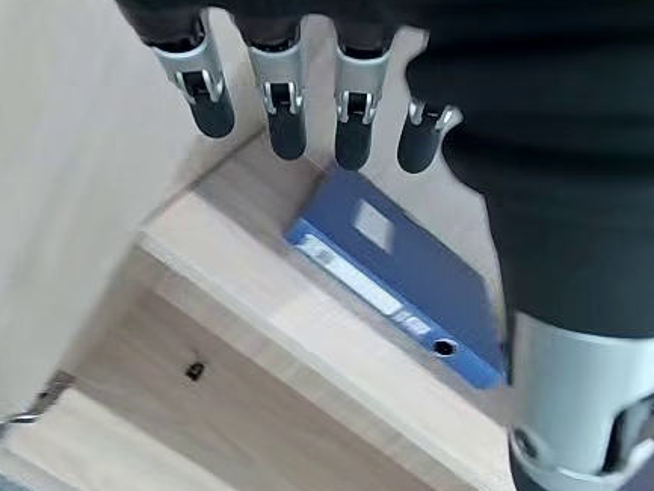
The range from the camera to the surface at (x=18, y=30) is 176mm.
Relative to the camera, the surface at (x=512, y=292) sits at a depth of 77mm.
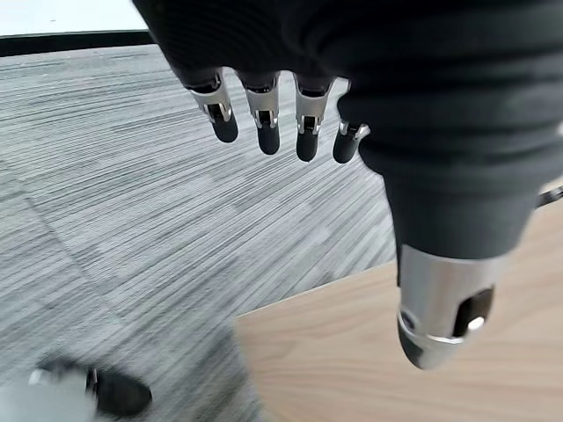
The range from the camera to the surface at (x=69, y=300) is 487mm.
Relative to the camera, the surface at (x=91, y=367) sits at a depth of 470mm.
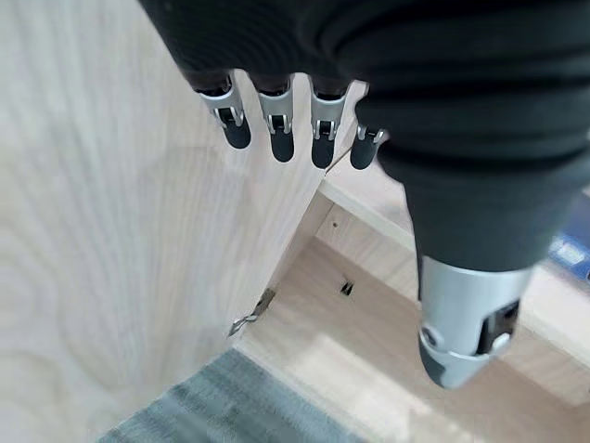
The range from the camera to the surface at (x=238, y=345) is 545mm.
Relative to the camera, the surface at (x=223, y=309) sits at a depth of 374mm.
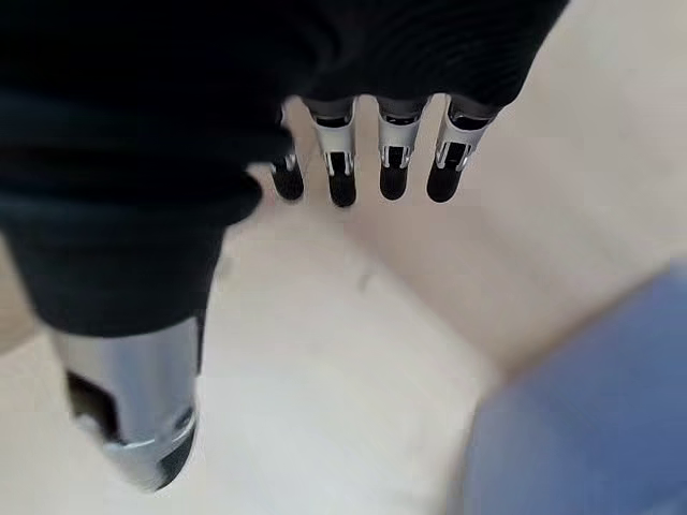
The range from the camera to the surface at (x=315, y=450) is 288mm.
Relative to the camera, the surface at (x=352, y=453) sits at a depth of 298mm.
